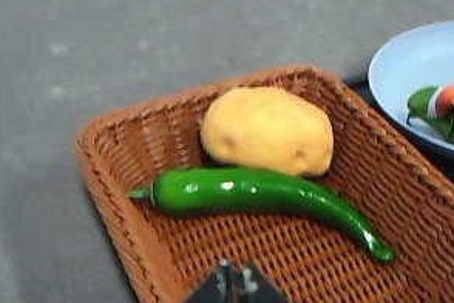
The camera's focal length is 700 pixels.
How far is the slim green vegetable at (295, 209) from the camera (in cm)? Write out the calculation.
Physical size: about 14.0 cm
Edge pixels: (156, 178), (371, 226)
Size in the image = sqrt((371 - 156)^2 + (226 - 178)^2) = 220 px
Depth = focal length * physical size / size in the image = 700 * 14.0 / 220 = 44.5 cm
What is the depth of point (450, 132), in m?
0.507
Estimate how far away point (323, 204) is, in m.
0.440
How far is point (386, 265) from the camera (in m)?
0.423
